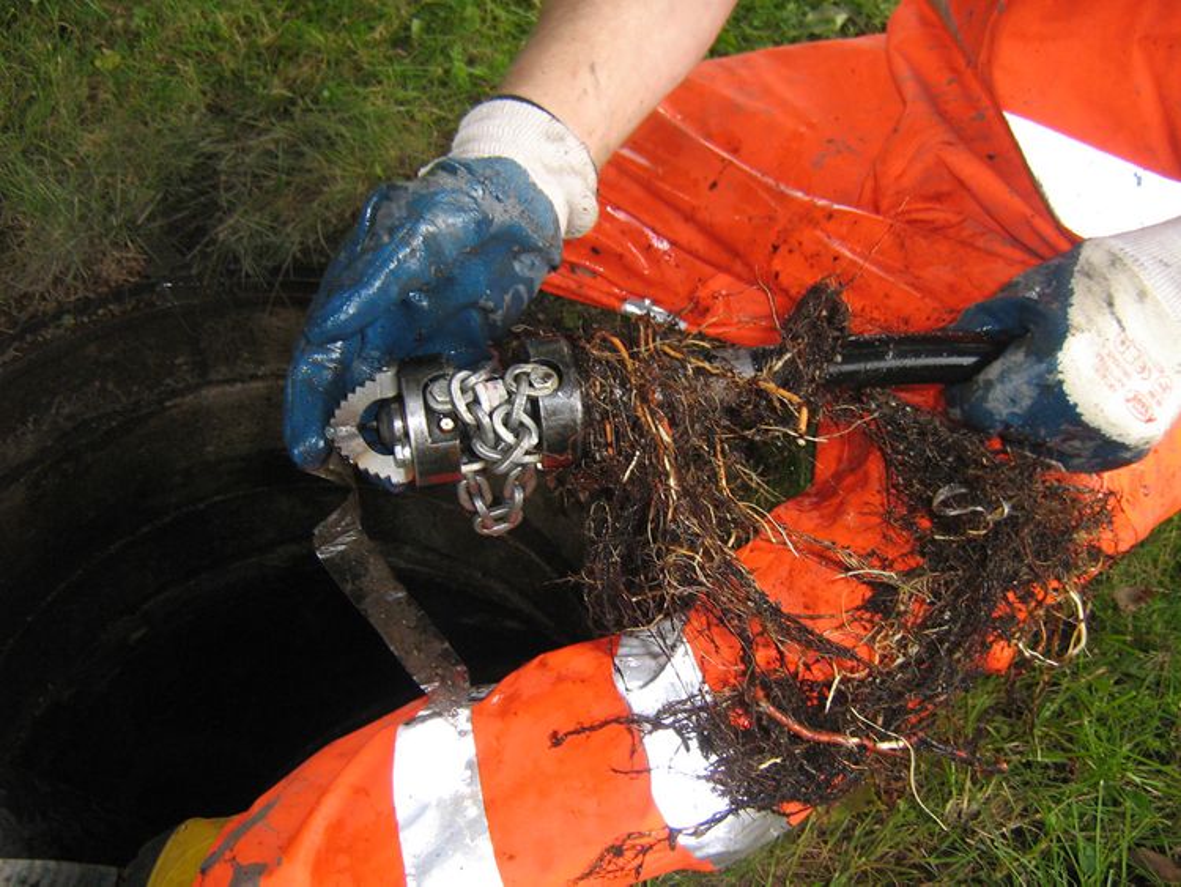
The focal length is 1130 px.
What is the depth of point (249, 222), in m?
0.85
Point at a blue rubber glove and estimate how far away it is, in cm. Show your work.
Location: (441, 260)
Opposite edges: (284, 430), (567, 131)
Span in the image = √((567 - 284)² + (430 - 131)²) = 412 px
Actual span ≈ 23.2 cm
Depth = focal length × actual span / span in the image = 1130 × 23.2 / 412 = 63.6 cm
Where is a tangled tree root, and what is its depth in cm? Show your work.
Location: (728, 493)
Opposite edges: (586, 399), (1044, 654)
Span in the image = √((1044 - 586)² + (654 - 399)²) = 524 px
Actual span ≈ 30.1 cm
Depth = focal length × actual span / span in the image = 1130 × 30.1 / 524 = 64.9 cm
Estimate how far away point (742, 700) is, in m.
0.63
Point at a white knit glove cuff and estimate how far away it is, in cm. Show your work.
Location: (536, 156)
Opposite edges: (474, 107), (597, 205)
Span in the image = √((597 - 474)² + (205 - 107)²) = 157 px
Actual span ≈ 9.1 cm
Depth = focal length × actual span / span in the image = 1130 × 9.1 / 157 = 65.5 cm
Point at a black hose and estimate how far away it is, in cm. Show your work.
Location: (914, 358)
Opposite edges: (829, 367), (1011, 341)
Span in the image = √((1011 - 829)² + (367 - 341)²) = 184 px
Actual span ≈ 10.6 cm
Depth = focal length × actual span / span in the image = 1130 × 10.6 / 184 = 65.1 cm
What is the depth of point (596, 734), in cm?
62.4
